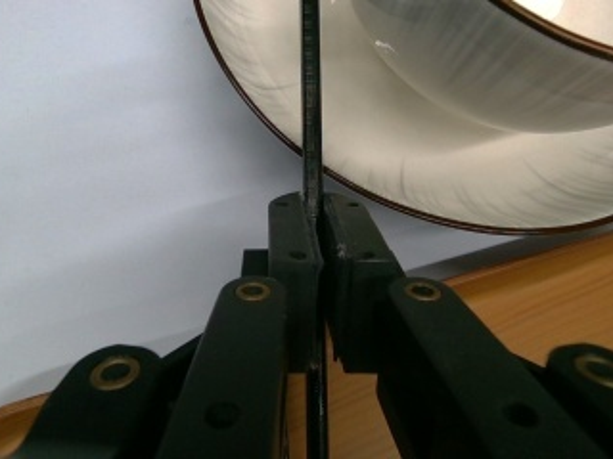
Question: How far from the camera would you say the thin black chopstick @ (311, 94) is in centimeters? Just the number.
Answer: 10

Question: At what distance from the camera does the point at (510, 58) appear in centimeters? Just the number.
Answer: 9

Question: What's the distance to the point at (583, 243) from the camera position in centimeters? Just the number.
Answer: 13

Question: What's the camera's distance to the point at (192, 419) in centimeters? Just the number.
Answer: 5

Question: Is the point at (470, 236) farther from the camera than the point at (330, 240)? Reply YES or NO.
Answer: YES.

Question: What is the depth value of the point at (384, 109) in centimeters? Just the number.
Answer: 14

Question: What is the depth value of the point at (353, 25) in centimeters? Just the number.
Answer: 15

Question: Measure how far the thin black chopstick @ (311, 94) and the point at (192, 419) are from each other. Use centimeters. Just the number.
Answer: 7

